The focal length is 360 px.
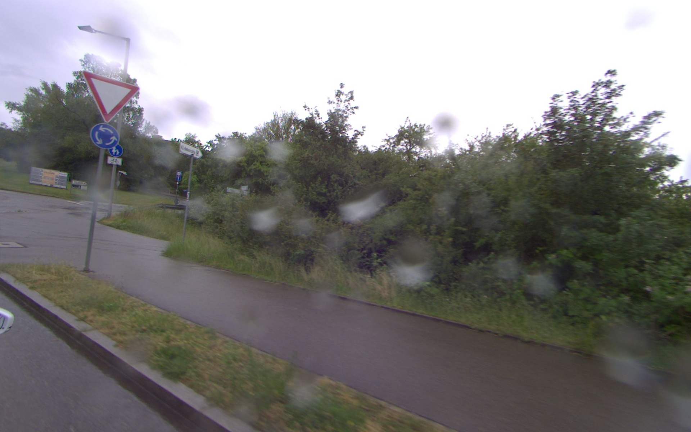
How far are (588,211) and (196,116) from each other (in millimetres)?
7856

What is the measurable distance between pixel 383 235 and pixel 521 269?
12.8 feet

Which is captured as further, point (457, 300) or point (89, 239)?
point (89, 239)

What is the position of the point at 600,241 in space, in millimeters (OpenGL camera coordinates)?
(4253, -261, -5966)

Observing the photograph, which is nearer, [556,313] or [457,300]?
[556,313]

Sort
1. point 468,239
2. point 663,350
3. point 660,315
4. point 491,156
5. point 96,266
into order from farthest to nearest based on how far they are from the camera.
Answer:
1. point 468,239
2. point 491,156
3. point 96,266
4. point 660,315
5. point 663,350

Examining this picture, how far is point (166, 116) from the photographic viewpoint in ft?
21.6

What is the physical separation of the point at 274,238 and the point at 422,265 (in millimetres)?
4239

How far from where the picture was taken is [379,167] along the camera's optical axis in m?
17.5

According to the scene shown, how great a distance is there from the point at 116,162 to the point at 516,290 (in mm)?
17762

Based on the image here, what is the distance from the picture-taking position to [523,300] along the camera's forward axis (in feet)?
21.5

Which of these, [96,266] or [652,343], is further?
[96,266]

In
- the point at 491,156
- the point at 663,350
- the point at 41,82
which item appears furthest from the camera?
the point at 491,156

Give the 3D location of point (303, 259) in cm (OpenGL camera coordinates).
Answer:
(-109, -80, -883)

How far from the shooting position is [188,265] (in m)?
9.20

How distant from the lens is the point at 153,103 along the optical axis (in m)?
6.41

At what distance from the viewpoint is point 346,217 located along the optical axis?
11.1 m

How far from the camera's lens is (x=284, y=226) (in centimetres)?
942

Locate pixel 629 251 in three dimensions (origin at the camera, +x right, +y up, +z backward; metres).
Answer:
(4.63, -0.40, -5.81)

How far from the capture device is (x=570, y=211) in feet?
25.7

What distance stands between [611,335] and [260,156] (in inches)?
1037

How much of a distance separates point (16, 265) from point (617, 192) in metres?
10.8

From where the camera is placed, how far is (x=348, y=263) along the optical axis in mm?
9622
